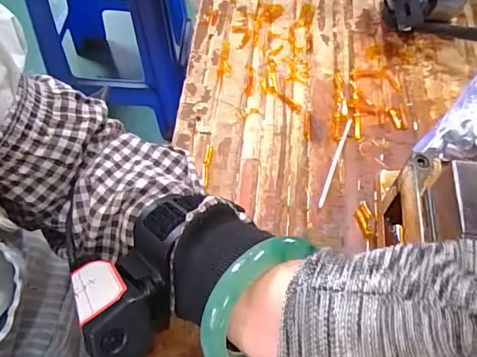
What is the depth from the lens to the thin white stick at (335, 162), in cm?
40.7
